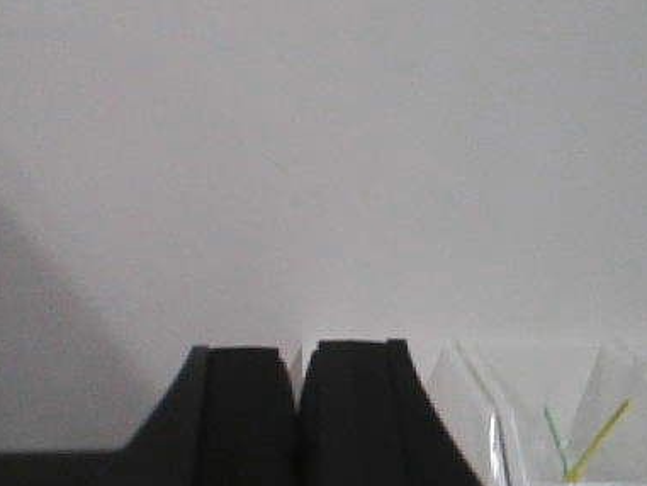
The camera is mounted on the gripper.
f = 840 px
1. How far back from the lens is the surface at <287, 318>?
88.2 centimeters
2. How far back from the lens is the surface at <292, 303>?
87.9 centimeters
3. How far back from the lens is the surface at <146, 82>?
83.5 centimeters
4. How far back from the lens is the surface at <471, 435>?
72.9 centimeters
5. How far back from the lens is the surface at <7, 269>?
86.2 centimeters
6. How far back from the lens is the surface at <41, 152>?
84.3 centimeters
